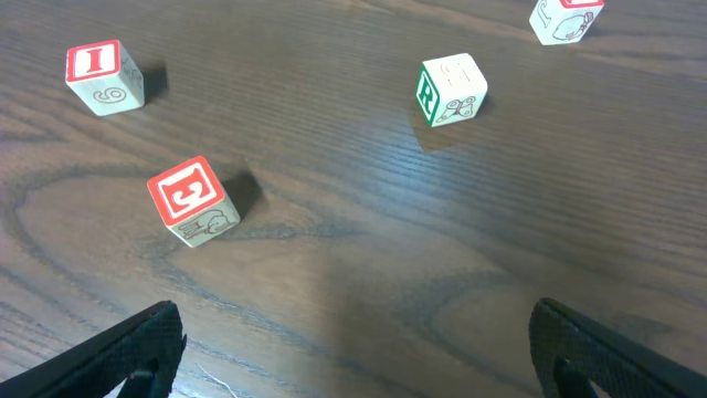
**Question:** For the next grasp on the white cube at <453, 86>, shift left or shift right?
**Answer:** Confirmed: right.

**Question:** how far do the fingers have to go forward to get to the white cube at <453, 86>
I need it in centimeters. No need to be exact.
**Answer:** Close to 14 cm.

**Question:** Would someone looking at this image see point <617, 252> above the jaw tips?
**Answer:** Yes.

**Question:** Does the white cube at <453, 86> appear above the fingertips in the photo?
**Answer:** Yes.

